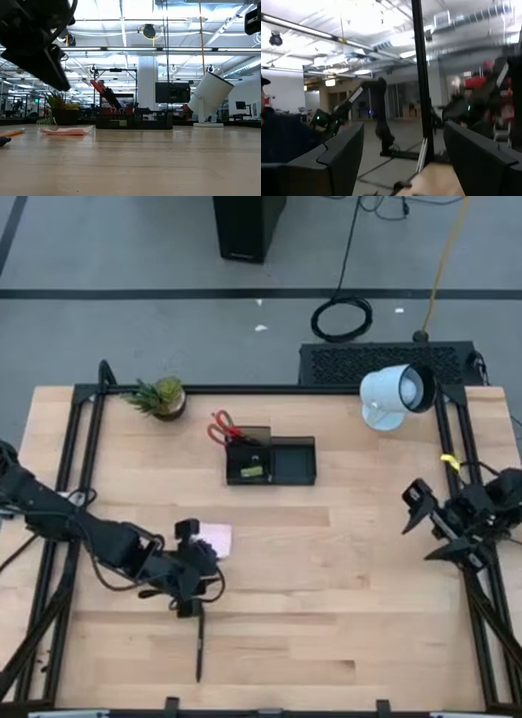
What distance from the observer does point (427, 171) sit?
2.307ft

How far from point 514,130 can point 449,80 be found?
4.338 metres

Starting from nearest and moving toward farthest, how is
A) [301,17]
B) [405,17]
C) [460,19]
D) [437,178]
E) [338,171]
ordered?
[338,171] → [437,178] → [301,17] → [405,17] → [460,19]

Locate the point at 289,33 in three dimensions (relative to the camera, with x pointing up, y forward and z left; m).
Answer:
(1.368, 3.671, 2.187)

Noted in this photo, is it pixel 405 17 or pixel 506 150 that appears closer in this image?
pixel 506 150

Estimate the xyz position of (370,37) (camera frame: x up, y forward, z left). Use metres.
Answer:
(1.381, 4.028, 0.472)

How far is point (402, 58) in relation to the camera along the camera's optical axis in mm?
4973

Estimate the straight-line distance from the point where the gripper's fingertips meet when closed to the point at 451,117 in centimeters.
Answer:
38.2

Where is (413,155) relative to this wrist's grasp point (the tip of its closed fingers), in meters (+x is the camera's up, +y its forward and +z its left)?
(-0.263, 0.753, -0.100)

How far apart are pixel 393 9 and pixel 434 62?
6.805 feet

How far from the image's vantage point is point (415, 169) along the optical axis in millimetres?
716

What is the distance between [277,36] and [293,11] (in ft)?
3.551

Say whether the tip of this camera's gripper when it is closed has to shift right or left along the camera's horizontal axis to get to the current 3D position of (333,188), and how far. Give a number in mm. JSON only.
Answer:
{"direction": "left", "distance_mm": 28}

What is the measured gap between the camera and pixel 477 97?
0.503 meters

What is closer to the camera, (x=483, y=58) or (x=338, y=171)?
(x=338, y=171)

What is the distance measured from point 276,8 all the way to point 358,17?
1.354 meters

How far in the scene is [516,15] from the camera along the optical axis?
144.52 inches

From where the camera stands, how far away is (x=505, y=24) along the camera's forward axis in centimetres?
396.1

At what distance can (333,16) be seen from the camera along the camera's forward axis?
3190 millimetres

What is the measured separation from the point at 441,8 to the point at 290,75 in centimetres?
409.1

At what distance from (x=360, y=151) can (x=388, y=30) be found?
157.83 inches

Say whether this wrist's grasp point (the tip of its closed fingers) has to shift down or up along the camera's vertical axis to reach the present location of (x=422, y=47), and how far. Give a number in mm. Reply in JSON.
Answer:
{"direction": "up", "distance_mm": 248}

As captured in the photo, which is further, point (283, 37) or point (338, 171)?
point (283, 37)

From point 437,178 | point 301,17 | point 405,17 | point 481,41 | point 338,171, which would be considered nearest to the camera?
point 338,171

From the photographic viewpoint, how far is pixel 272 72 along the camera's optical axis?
433.4 centimetres

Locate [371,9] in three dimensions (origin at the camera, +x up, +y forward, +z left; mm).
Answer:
(1590, 3143, 359)

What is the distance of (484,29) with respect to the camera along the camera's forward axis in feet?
13.447
